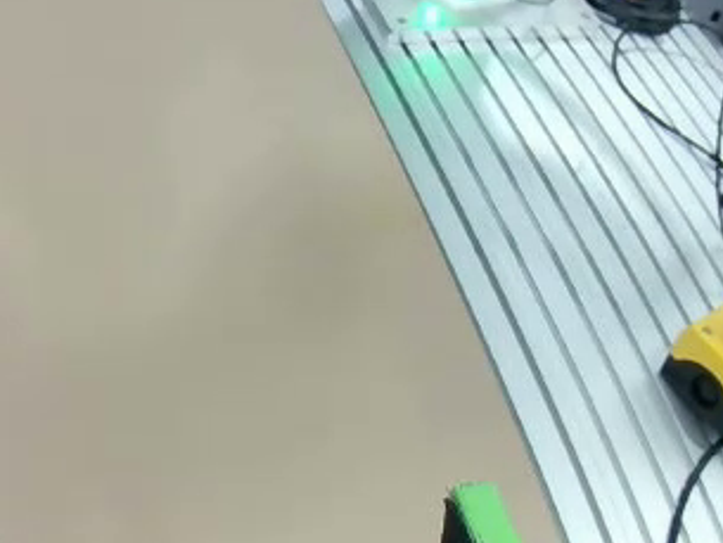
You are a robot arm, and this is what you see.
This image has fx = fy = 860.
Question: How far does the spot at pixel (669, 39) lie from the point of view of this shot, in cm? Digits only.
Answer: 88.2

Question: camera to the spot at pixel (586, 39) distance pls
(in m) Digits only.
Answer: 0.842

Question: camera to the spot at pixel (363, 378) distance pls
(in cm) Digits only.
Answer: 39.3

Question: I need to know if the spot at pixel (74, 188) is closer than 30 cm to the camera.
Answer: Nope

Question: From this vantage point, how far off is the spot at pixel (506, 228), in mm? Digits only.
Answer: 661

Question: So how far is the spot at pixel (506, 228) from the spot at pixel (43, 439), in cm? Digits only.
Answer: 41.7

